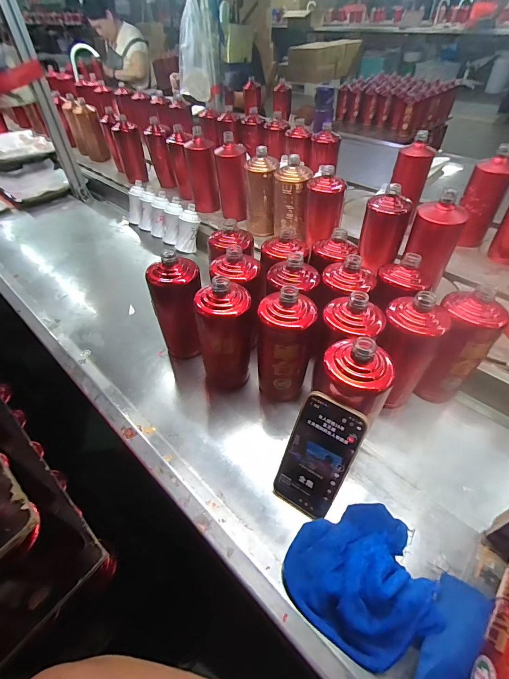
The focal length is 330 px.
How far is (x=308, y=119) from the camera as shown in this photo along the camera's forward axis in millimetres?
1222

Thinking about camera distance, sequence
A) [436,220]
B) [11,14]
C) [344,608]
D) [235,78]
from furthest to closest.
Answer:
[235,78], [11,14], [436,220], [344,608]

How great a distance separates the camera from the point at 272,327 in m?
0.44

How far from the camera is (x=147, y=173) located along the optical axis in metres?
1.06

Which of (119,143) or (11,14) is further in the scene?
(119,143)

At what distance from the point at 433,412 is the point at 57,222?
112.3 centimetres

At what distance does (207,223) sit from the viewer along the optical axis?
0.90 meters

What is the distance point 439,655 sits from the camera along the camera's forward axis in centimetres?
30.0

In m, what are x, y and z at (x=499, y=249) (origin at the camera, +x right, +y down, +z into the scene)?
(0.554, -0.203, 0.739)

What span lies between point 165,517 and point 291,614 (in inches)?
25.13

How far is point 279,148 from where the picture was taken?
37.94 inches

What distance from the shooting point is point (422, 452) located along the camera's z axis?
1.587ft

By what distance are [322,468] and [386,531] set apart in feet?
0.33

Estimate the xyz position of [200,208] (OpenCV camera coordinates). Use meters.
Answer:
(-0.160, -0.387, 0.969)

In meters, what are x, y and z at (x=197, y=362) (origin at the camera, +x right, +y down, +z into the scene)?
(-0.107, 0.044, 0.613)

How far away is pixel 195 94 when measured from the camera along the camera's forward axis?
1.25m

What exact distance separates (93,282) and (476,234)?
3.868 feet

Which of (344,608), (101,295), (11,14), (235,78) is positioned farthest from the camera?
(235,78)

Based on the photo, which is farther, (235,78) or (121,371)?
(235,78)

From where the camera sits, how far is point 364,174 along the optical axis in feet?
5.13

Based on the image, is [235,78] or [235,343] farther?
[235,78]

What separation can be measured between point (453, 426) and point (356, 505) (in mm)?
229

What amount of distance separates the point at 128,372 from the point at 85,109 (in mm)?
991
